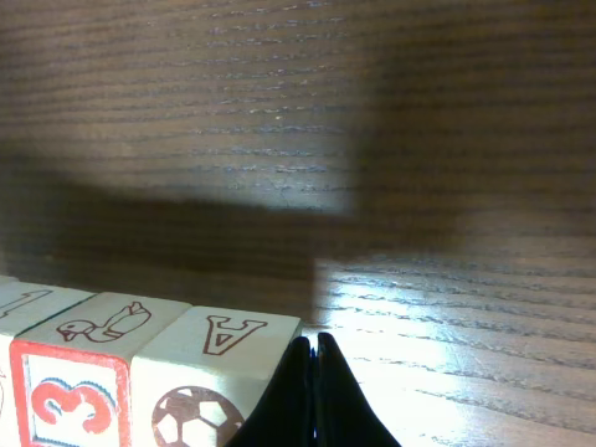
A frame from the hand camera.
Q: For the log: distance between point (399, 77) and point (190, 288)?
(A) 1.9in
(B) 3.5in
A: B
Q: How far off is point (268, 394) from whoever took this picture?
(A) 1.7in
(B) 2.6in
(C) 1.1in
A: B
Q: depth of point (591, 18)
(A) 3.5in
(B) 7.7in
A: A
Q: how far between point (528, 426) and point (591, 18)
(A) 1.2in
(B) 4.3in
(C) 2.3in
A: B
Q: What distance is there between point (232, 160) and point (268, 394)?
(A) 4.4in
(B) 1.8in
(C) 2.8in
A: C
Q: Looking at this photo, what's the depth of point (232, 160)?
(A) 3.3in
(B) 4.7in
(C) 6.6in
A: B
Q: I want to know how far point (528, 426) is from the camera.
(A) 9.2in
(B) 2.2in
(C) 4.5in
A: C
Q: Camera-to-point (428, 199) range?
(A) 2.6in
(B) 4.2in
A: B
